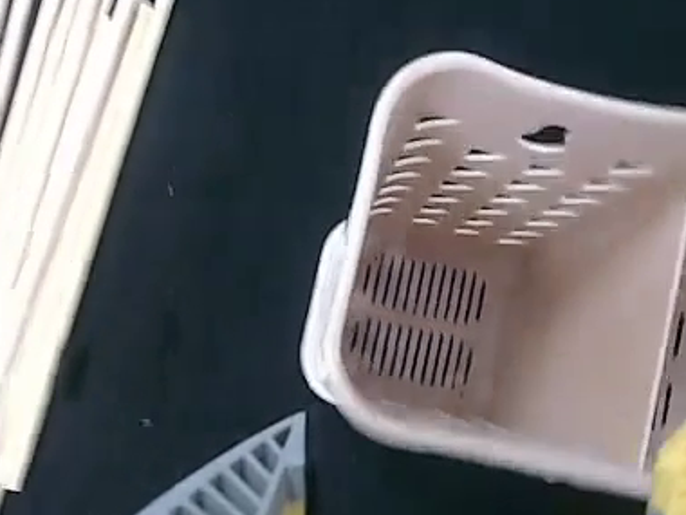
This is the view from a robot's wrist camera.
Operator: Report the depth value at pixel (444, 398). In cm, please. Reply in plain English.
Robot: Pixel (444, 398) is at a depth of 30.7 centimeters.
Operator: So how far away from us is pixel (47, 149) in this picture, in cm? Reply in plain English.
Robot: In this image, the depth of pixel (47, 149) is roughly 30.8 centimeters.
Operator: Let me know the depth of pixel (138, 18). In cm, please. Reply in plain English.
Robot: Pixel (138, 18) is at a depth of 32.0 centimeters.
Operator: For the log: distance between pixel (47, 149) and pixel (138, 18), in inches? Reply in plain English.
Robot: The vector from pixel (47, 149) to pixel (138, 18) has a length of 2.4 inches.
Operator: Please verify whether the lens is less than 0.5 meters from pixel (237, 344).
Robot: Yep
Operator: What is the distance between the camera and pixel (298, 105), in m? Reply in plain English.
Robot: The distance from the camera to pixel (298, 105) is 0.321 meters.
